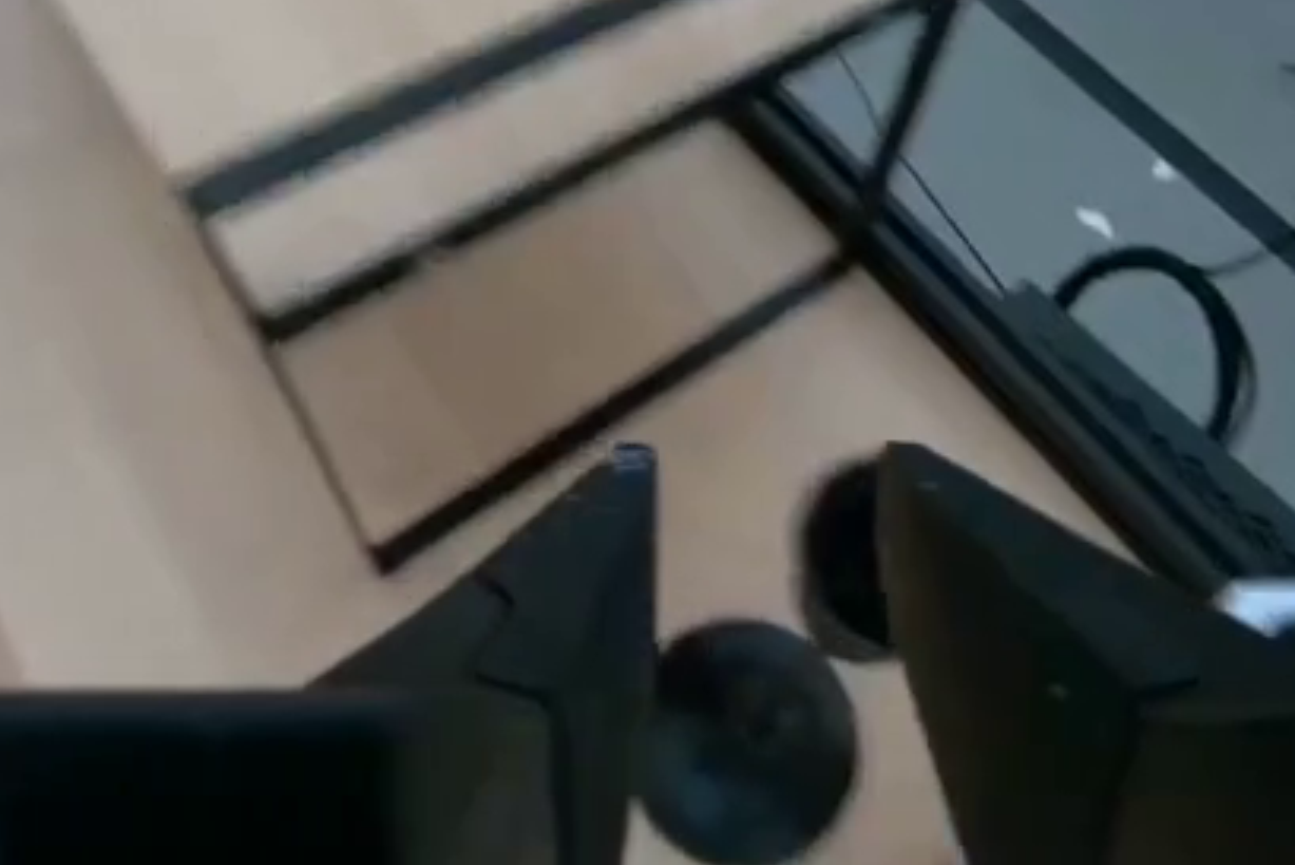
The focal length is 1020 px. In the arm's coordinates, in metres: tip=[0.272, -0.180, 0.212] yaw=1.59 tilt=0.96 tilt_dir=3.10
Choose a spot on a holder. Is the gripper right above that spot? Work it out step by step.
Holder: pixel (736, 730)
Where the gripper would land: (639, 803)
Gap right in the picture: about 0.027 m
Gap up in the picture: about 0.018 m
Picture right, in the arm's axes = (cos(yaw), sin(yaw)) = (cos(1.59), sin(1.59)) = (-0.019, 1.000)
Picture up, in the arm's axes = (-sin(yaw), cos(yaw)) = (-1.000, -0.019)
Move = gap right * picture right + gap up * picture up = 0.027 * (-0.019, 1.000) + 0.018 * (-1.000, -0.019) = (-0.019, 0.027) m
Goal = tip + move = (0.272, -0.180) + (-0.019, 0.027) = (0.253, -0.153) m
Distance to move = sqrt((-0.019)^2 + 0.027^2) = 0.033 m
Lined up (within 0.02 m)? 0.033 >= 0.02, so no
